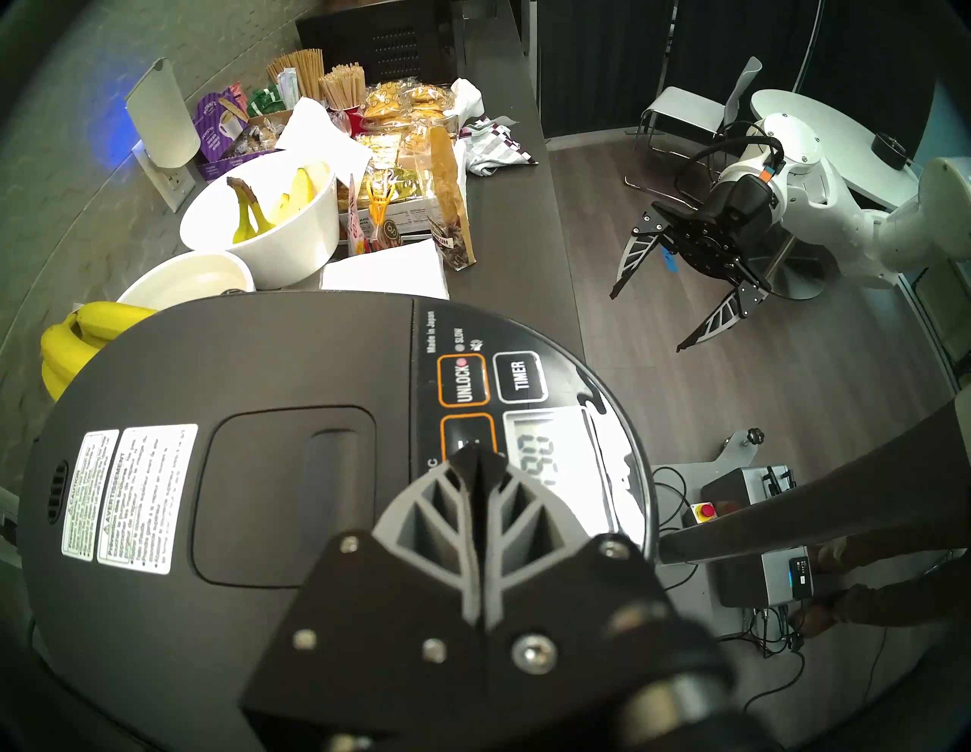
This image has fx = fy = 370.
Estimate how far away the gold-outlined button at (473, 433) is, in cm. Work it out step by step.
True size ~ 1.8 cm
Opposite edges: (442, 437), (495, 431)
Size in pixels = sqrt((495 - 442)**2 + (437 - 431)**2) = 53 px
Depth = focal length * true size / size in pixels = 370 * 1.8 / 53 = 12.6 cm
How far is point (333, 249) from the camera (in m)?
0.513
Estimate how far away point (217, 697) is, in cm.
8.1
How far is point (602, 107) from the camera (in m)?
2.188
